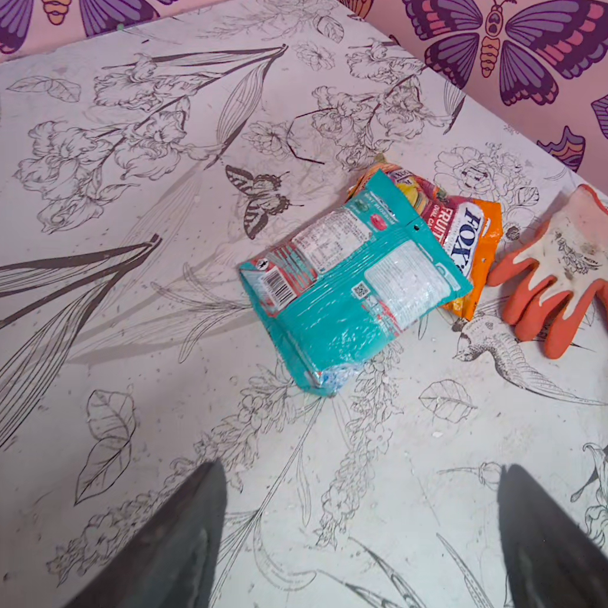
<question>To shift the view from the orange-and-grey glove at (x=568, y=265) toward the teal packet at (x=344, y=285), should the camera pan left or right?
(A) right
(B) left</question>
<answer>(B)</answer>
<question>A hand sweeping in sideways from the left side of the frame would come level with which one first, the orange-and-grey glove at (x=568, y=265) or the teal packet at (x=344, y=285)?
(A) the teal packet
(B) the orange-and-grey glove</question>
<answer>(A)</answer>
